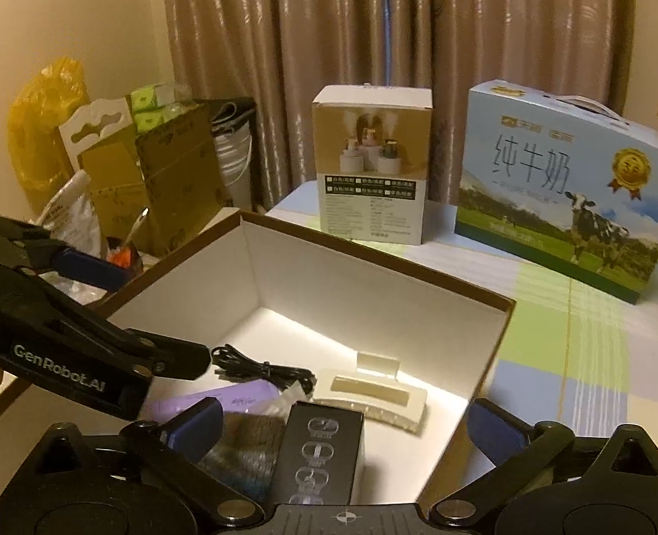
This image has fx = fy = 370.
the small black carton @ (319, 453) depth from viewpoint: 0.183 m
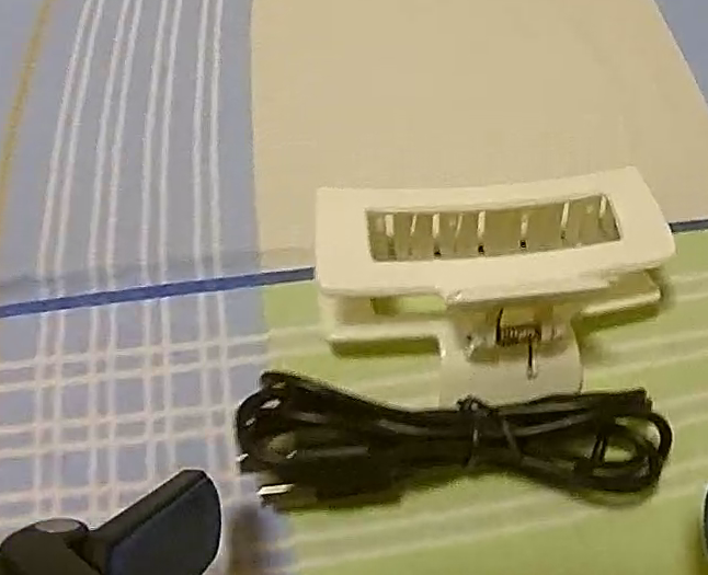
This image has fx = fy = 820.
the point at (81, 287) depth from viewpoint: 0.207 m
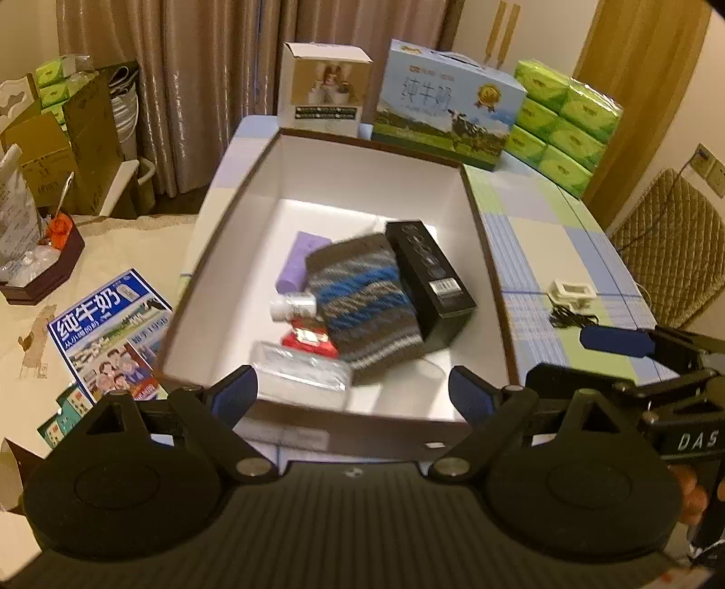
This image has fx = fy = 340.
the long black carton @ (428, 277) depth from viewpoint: 0.316 m
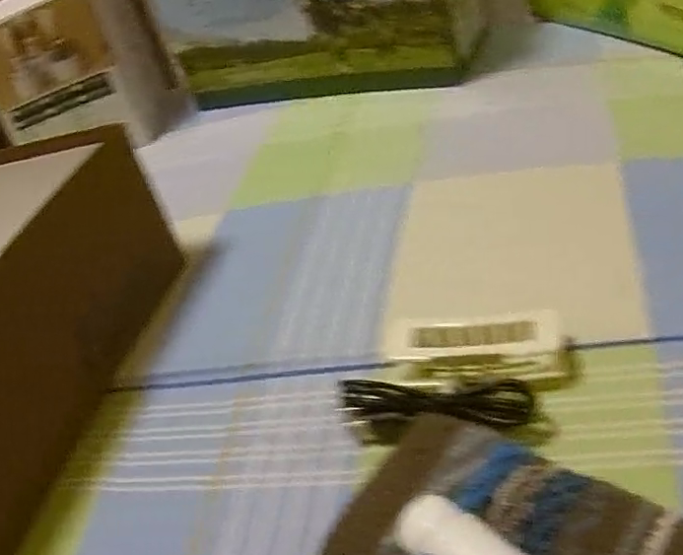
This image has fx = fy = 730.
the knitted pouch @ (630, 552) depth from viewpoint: 0.247 m
